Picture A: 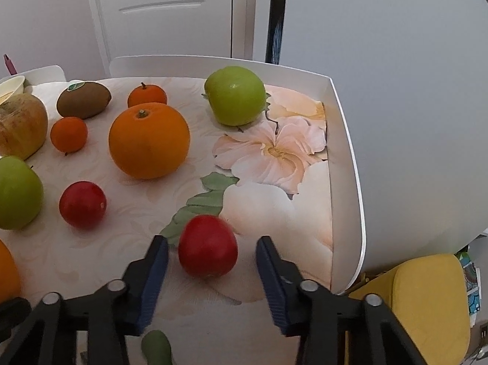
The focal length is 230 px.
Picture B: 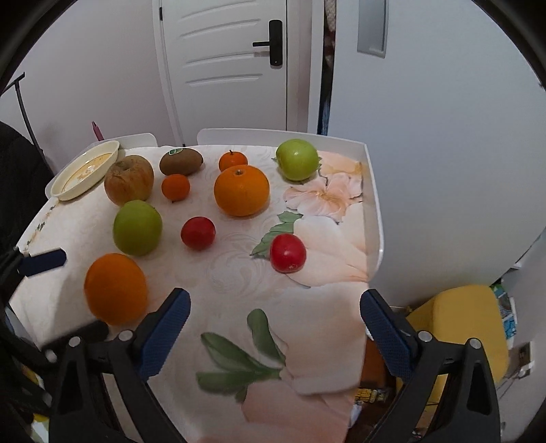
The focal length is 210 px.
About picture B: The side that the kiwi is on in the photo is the left.
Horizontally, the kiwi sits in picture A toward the left.
